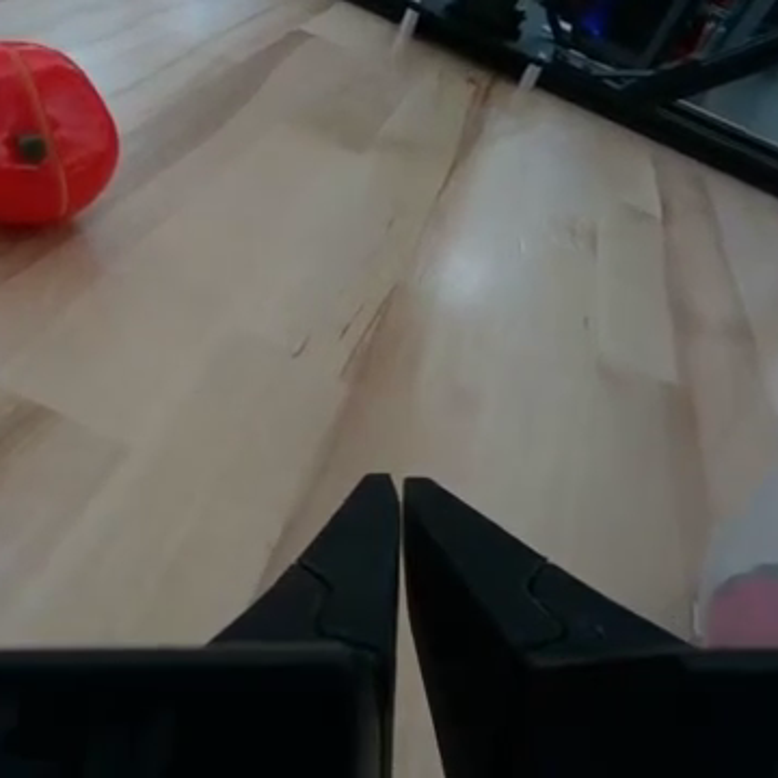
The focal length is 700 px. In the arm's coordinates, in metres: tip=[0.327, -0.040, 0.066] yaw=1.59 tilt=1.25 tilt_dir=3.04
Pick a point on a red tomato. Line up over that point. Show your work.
Red tomato: at (16, 122)
Going straight down, the gripper lands at: (264, 722)
Gap right in the image ~ -0.105 m
Gap up in the image ~ 0.143 m
Image right, in the arm's axes = (cos(yaw), sin(yaw)) = (cos(1.59), sin(1.59)) = (-0.019, 1.000)
Image up, in the arm's axes = (-sin(yaw), cos(yaw)) = (-1.000, -0.019)
Move = gap right * image right + gap up * image up = -0.105 * (-0.019, 1.000) + 0.143 * (-1.000, -0.019) = (-0.141, -0.108) m
Target = tip + move = (0.327, -0.040) + (-0.141, -0.108) = (0.186, -0.148) m
Distance to move = sqrt((-0.141)**2 + (-0.108)**2) = 0.178 m
Lined up to begin with (within 0.02 m)? 0.178 >= 0.02, so no
